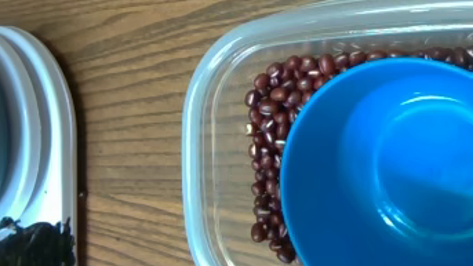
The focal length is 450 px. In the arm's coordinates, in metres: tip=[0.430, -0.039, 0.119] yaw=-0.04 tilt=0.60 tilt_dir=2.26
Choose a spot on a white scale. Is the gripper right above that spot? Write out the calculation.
White scale: at (39, 195)
Where the gripper would land: (390, 173)
Error right in the picture: about -0.234 m
Error up in the picture: about -0.038 m
Picture right, in the arm's axes = (cos(yaw), sin(yaw)) = (cos(-0.04), sin(-0.04)) = (0.999, -0.040)
Picture up, in the arm's axes = (-sin(yaw), cos(yaw)) = (0.040, 0.999)
Move = error right * picture right + error up * picture up = -0.234 * (0.999, -0.040) + (-0.038) * (0.040, 0.999) = (-0.235, -0.029) m
Target = tip + move = (0.430, -0.039) + (-0.235, -0.029) = (0.195, -0.068) m
Length of the move = sqrt((-0.235)^2 + (-0.029)^2) = 0.237 m
Lined up (within 0.02 m)? 0.237 >= 0.02, so no
